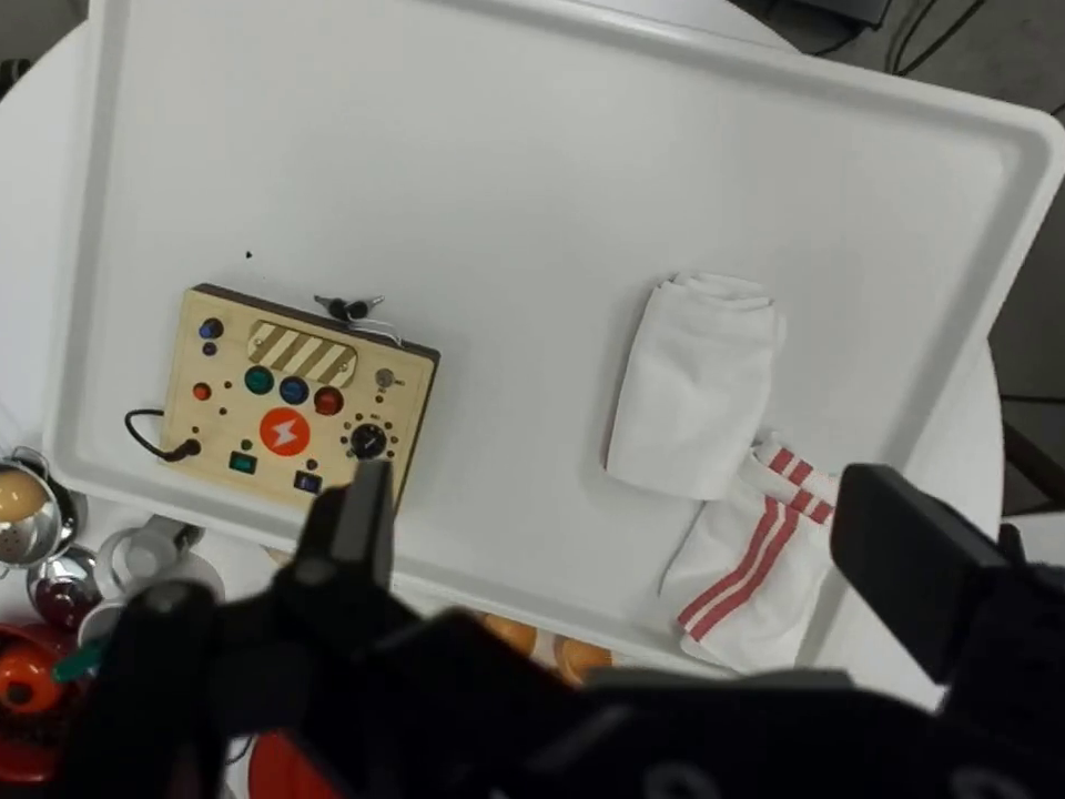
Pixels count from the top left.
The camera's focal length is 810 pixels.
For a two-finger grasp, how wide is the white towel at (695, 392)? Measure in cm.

I'd say 9.7 centimetres.

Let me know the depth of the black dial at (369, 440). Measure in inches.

About 24.2 inches from the camera.

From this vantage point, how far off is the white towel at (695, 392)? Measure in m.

It's 0.569 metres away.

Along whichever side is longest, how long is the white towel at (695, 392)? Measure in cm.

Approximately 15.8 centimetres.

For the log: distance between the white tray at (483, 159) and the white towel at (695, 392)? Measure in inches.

It's about 8.8 inches.

